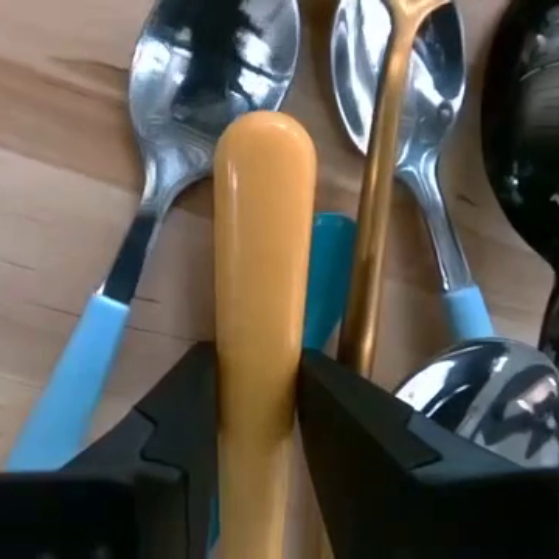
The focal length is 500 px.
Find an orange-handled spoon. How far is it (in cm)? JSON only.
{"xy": [266, 154], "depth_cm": 8.6}
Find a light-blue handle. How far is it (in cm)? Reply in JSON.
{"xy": [56, 427], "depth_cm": 10.2}
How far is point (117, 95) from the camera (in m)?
0.098
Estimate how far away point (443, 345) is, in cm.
11.4
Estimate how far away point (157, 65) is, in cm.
9.5
